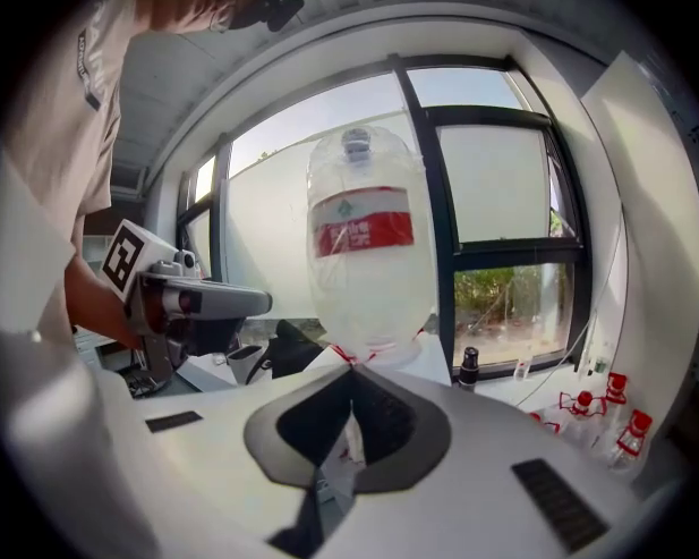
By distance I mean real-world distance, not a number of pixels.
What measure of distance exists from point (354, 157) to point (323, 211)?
4.29 inches

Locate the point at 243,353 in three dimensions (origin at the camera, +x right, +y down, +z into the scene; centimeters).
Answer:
(-75.5, 51.8, 104.9)

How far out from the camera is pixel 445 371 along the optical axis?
0.282 m

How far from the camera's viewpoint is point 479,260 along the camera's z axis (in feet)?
2.280

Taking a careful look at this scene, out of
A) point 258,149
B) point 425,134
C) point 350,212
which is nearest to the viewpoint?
point 350,212

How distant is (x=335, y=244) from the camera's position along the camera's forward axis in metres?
0.274

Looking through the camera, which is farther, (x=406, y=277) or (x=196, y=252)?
(x=196, y=252)

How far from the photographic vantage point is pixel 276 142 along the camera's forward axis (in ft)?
3.535

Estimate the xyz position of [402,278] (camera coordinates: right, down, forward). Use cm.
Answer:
(8.3, -0.2, 25.8)

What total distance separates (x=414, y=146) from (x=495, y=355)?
4.400 ft

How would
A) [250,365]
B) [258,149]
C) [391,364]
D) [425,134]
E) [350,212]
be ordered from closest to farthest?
[350,212] < [391,364] < [425,134] < [250,365] < [258,149]

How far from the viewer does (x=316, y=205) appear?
0.973ft

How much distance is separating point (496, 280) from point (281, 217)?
55.85 inches

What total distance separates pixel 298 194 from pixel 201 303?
3.616ft

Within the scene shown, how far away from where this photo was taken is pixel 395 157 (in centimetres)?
26.4

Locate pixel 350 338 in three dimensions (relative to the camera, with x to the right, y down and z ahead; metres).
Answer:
(0.002, 0.104, 0.291)

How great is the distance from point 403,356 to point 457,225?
0.726 meters

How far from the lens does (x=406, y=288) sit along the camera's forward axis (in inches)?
10.30

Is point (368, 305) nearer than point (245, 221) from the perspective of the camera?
Yes

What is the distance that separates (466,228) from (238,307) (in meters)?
0.965

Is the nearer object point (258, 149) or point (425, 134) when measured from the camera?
point (425, 134)

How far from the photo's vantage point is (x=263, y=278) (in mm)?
1193

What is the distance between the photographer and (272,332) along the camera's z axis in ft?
4.160
